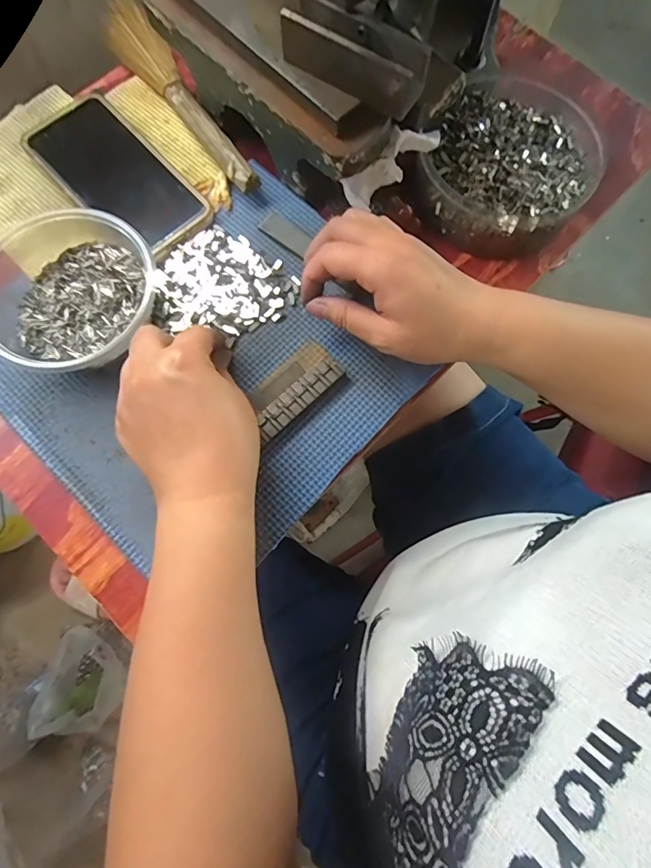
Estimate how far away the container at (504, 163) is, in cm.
35.8
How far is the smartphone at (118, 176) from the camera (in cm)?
35.6
